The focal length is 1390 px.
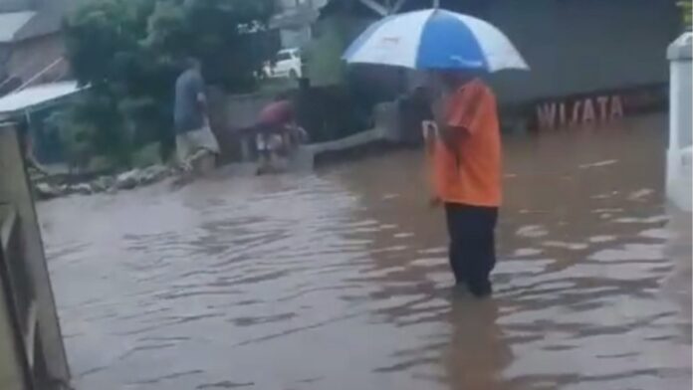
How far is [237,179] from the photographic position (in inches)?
690

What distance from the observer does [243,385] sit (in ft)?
21.8

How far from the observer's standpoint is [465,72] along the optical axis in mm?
7809

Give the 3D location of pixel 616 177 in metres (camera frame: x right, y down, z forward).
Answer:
(2.63, -0.17, 13.52)

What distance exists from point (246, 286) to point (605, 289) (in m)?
2.53

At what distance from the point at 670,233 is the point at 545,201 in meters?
2.52

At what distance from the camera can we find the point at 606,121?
21469 millimetres

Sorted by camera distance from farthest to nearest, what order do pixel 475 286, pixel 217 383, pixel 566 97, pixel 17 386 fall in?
pixel 566 97 → pixel 475 286 → pixel 217 383 → pixel 17 386

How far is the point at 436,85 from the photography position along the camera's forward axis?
26.0ft

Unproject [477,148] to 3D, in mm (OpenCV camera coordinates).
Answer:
(734, -260, 7801)

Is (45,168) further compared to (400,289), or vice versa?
(45,168)

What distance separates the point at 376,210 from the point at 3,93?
2196 cm

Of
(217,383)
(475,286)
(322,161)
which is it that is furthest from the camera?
(322,161)

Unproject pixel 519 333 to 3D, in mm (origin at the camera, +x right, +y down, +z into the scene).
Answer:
(891, 716, 7176)

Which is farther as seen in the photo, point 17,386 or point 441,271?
point 441,271

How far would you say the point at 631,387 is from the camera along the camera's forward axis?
6.01m

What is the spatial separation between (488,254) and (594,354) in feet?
4.79

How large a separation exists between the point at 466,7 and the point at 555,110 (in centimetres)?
226

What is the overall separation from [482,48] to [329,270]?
2.28 m

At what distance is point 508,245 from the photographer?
992 cm

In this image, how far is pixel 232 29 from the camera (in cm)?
2233

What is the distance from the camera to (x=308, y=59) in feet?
75.4

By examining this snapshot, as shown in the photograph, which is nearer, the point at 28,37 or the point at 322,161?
the point at 322,161
